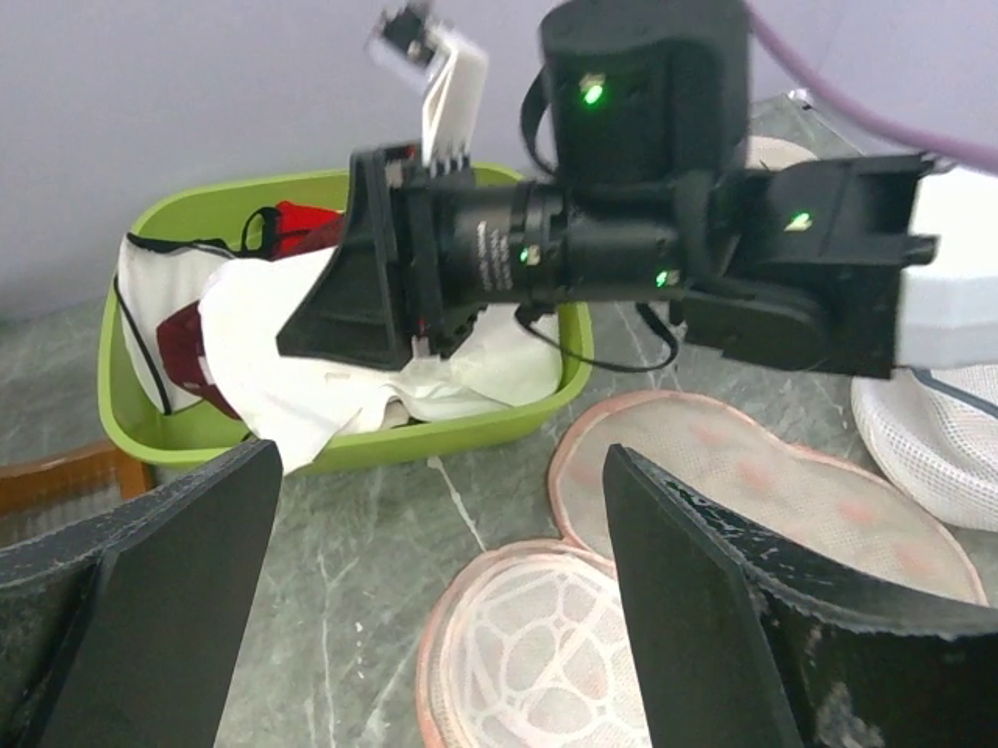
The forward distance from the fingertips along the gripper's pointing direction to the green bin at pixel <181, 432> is 21.3cm.
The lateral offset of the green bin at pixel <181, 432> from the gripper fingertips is 21.8cm left.
